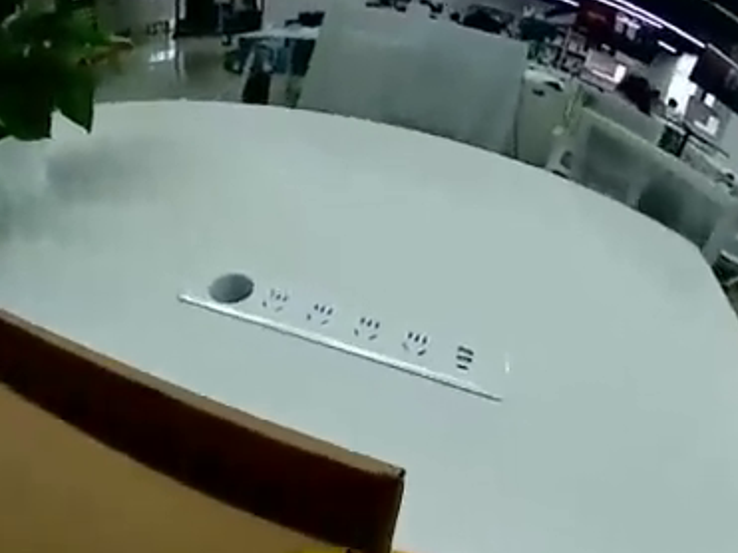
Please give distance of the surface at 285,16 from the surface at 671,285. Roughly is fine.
About 5.1 metres
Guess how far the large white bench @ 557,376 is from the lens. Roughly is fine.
About 0.3 metres
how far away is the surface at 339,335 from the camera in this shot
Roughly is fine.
About 0.3 metres
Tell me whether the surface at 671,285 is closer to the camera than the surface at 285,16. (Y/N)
Y
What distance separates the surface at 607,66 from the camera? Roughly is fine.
About 2.5 metres
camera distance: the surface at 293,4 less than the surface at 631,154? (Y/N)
N
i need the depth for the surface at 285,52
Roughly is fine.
About 3.5 metres
